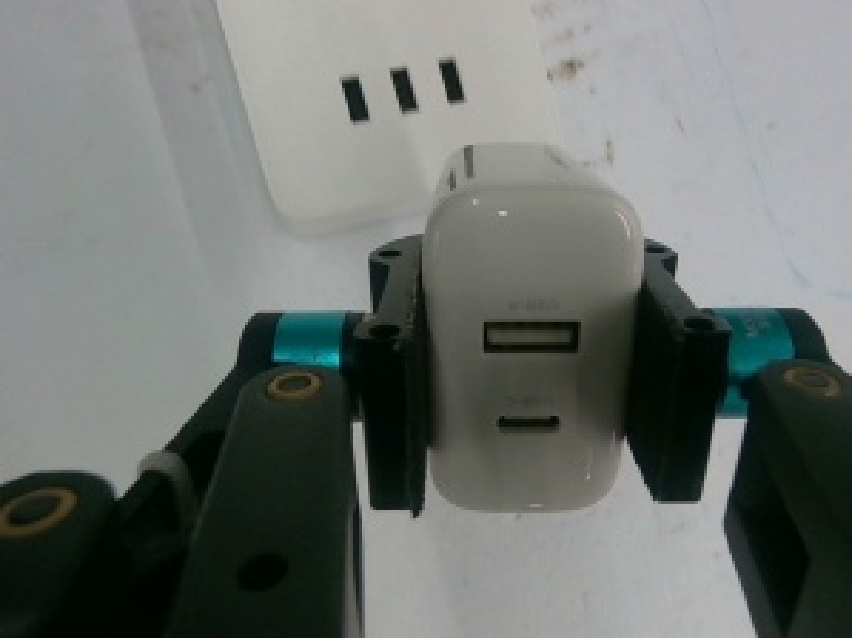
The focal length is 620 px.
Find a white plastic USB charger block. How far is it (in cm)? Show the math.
Position in the image: (531, 243)
Edge pixels: (431, 327), (631, 327)
Size in the image = 631 − 431 = 200 px
Physical size ≈ 3.1 cm
Distance = focal length × physical size ÷ size in the image = 620 × 3.1 ÷ 200 = 9.6 cm
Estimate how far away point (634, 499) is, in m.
0.22
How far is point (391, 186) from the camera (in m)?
0.17
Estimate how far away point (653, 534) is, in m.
0.22
